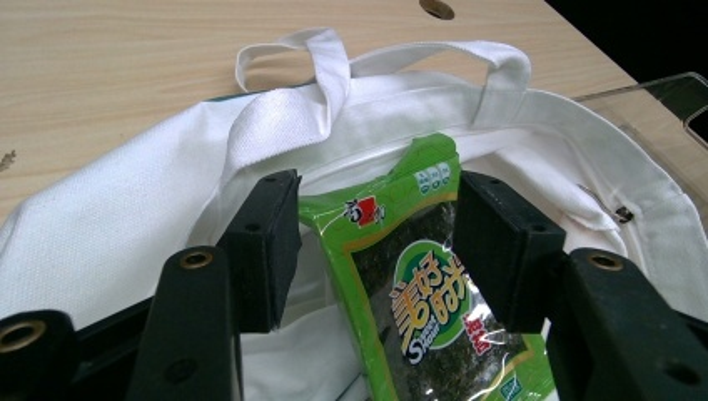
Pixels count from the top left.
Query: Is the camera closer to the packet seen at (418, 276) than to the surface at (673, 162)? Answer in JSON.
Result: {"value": true}
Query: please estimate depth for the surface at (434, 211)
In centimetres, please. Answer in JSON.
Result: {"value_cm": 18.7}
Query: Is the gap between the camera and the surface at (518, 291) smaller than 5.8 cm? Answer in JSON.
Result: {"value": false}
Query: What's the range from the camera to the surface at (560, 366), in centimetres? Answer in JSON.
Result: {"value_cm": 7.1}
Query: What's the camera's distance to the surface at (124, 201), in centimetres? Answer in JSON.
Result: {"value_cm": 13.2}
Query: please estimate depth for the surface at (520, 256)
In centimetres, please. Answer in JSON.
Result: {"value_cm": 7.9}
